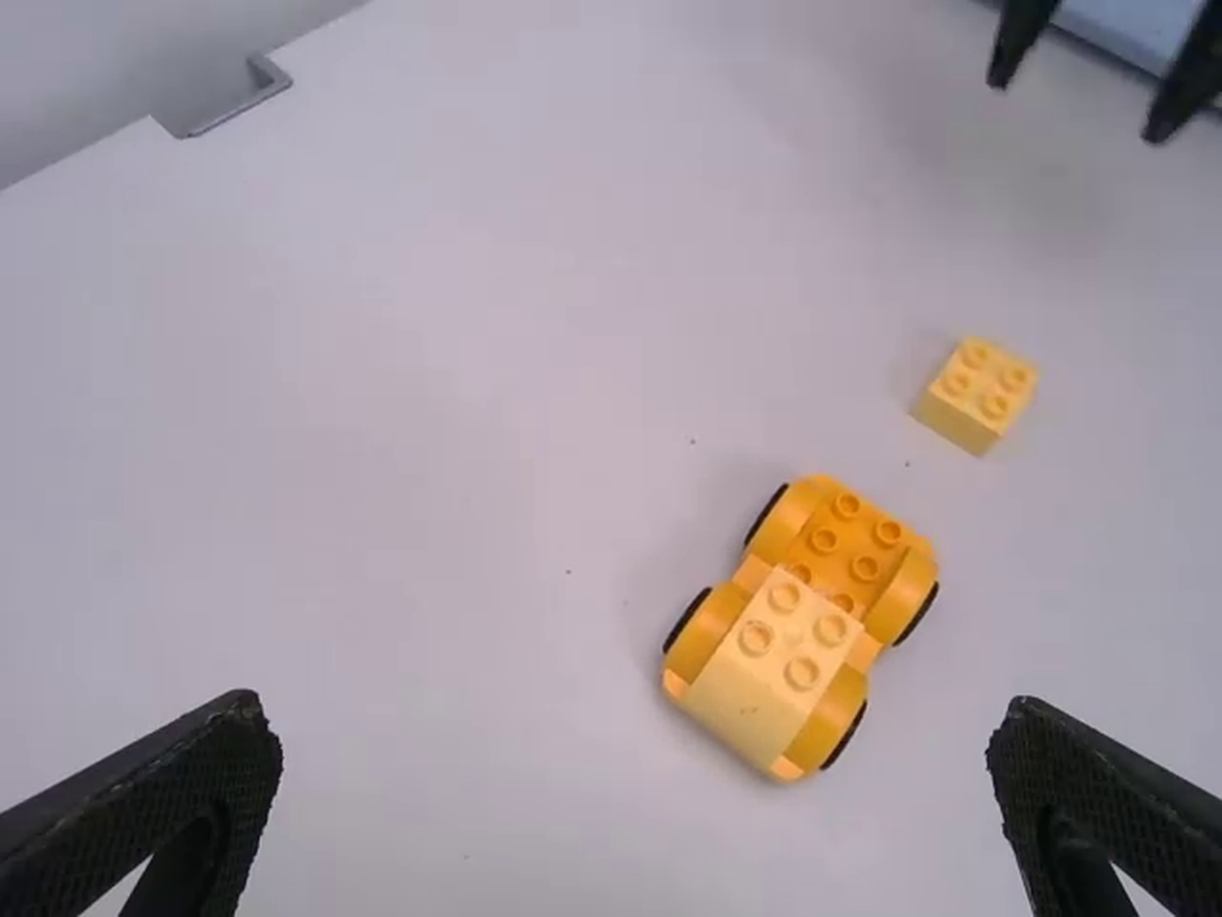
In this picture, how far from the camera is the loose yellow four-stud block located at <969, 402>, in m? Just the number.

0.282

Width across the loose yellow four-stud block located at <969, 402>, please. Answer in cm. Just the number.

3.3

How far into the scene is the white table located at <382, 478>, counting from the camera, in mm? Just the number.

281

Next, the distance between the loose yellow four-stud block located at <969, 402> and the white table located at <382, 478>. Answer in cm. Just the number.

22.4

